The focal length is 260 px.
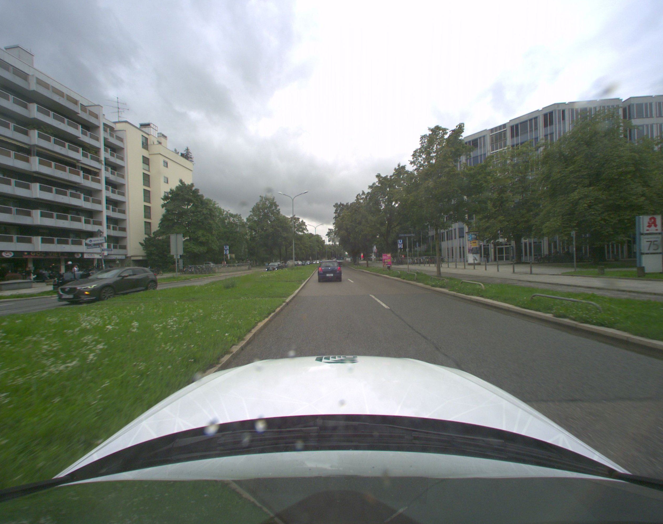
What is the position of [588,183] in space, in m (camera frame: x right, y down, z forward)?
(19.87, -5.96, 19.64)

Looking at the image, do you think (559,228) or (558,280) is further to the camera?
(559,228)

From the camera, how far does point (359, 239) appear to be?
33312mm

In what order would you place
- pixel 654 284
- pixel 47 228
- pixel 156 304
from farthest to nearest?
pixel 47 228 → pixel 654 284 → pixel 156 304

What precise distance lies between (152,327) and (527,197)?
3554cm

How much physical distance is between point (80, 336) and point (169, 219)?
43957mm

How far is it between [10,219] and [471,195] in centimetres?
4116

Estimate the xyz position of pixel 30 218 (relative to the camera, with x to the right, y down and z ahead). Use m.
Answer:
(-31.85, -4.57, 27.20)

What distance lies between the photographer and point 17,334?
4.16m

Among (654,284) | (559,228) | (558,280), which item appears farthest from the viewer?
(559,228)

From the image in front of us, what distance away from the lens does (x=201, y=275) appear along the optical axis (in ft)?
110

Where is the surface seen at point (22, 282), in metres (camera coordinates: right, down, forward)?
(-24.39, 1.62, 20.36)

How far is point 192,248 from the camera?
40.7 metres

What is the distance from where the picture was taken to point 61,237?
31231 mm

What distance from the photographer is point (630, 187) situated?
18.2m

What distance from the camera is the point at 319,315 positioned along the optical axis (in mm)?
7032

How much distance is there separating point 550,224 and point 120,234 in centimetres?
5455

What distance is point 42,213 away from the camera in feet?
91.2

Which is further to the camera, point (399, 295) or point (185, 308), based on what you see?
point (399, 295)

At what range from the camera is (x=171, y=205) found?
41.7m

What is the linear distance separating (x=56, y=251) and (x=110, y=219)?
13287 millimetres

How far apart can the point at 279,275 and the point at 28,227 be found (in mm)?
29684

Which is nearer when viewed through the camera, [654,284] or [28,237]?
[654,284]
